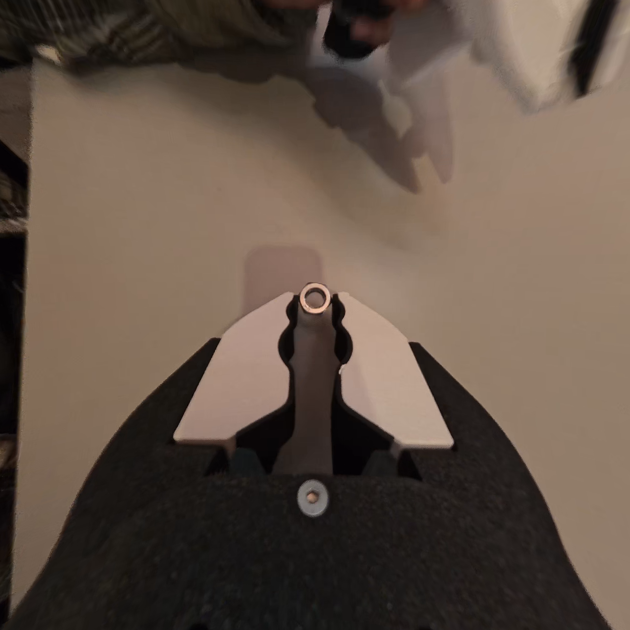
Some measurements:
The image puts the silver nut @ (315, 312) at a depth of 13.9 centimeters.
The camera is separated from the table @ (153, 204) by 17.4 centimeters.
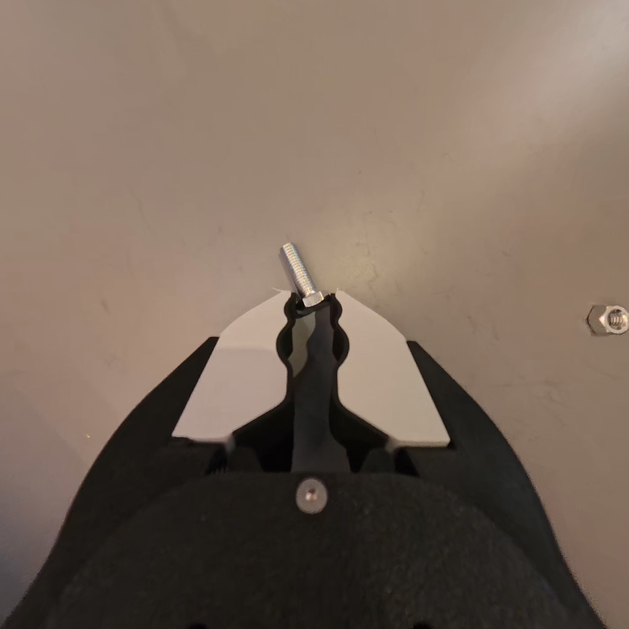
The image puts the grey table @ (170, 170) at a depth of 14.6 centimeters.
The camera is separated from the silver bolt @ (297, 272) by 13.8 centimeters.
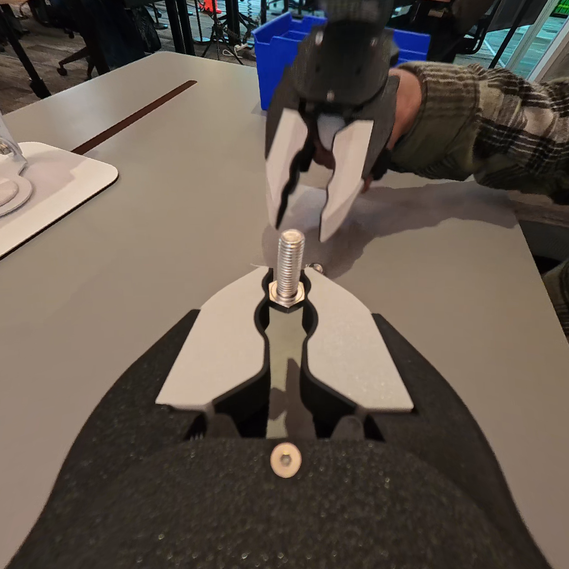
The image puts the grey table @ (152, 249) at a depth of 25.3 centimeters.
The camera is separated from the silver bolt @ (290, 258) by 9.4 centimeters.
